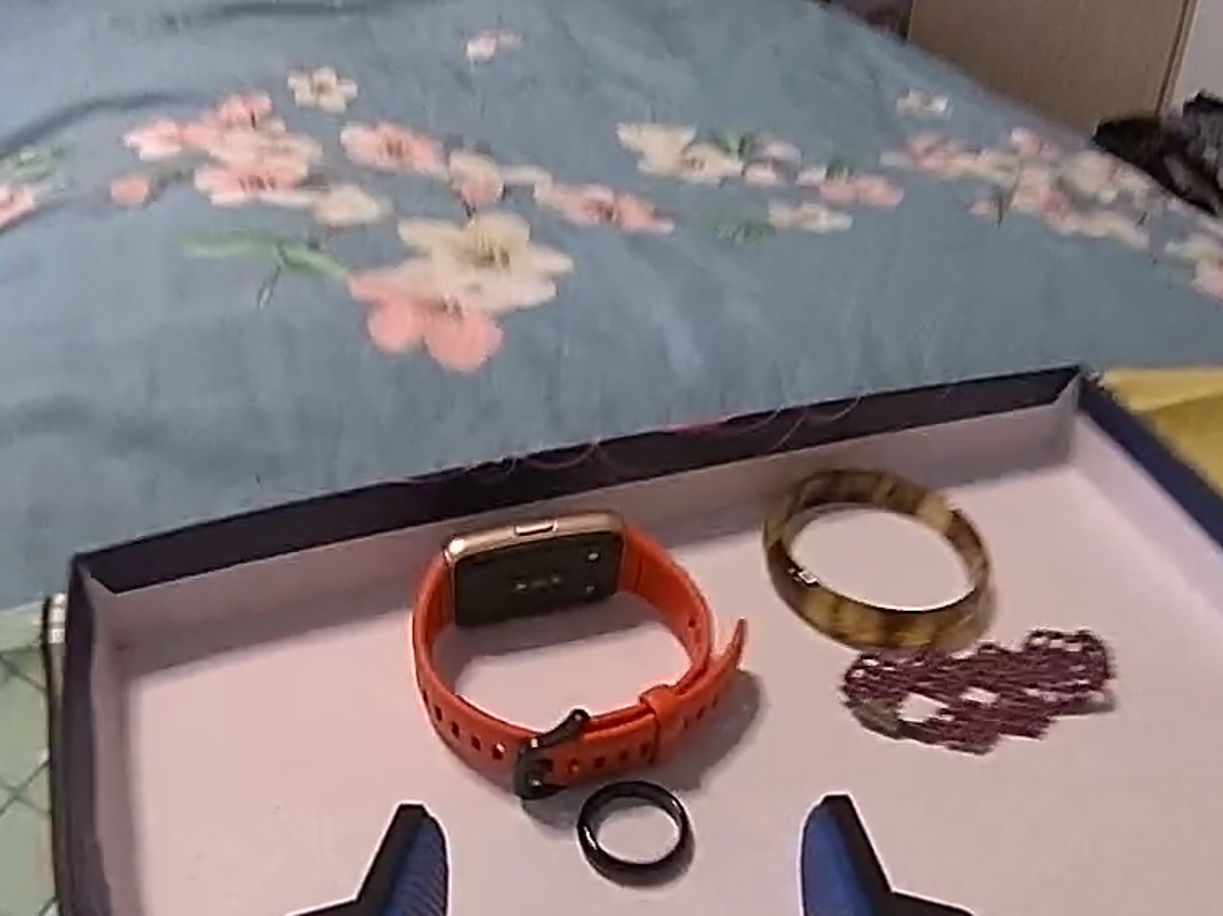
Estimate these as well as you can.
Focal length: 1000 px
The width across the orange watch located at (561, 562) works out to 6.6cm.
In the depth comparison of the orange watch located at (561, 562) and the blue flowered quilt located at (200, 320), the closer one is the orange watch.
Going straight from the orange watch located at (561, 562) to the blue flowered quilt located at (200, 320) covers 28.4cm.
